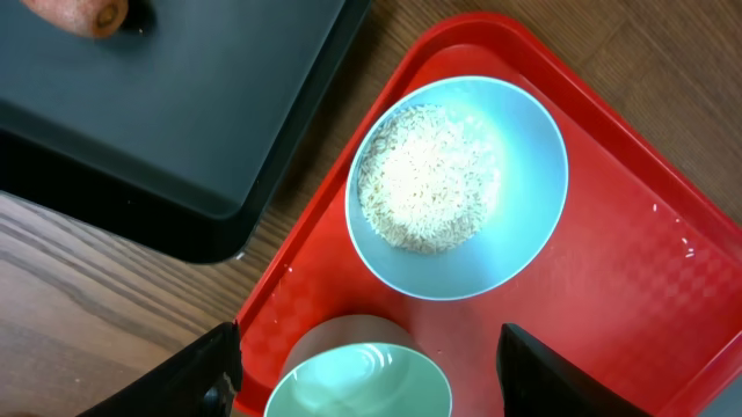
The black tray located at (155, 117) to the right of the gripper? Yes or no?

No

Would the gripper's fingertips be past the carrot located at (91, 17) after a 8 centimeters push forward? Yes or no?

No

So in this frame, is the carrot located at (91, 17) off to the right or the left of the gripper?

Left

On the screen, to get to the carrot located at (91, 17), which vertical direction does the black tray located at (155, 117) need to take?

Up

